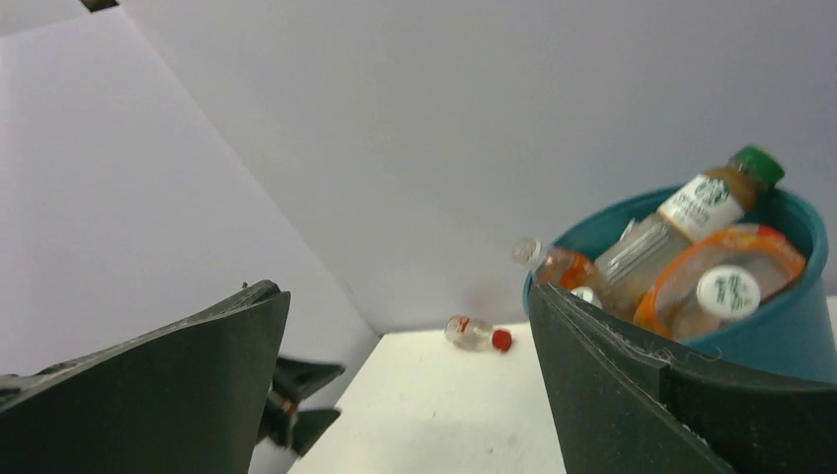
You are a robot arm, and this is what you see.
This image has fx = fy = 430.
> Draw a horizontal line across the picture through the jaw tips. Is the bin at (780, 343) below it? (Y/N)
Y.
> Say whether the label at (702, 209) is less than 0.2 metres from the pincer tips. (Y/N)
N.
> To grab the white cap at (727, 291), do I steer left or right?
right
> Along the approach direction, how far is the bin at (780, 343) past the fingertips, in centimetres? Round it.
5
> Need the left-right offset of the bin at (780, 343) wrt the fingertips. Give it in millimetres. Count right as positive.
+251
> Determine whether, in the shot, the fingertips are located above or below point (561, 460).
Above.
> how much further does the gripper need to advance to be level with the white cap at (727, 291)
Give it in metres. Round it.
0.05
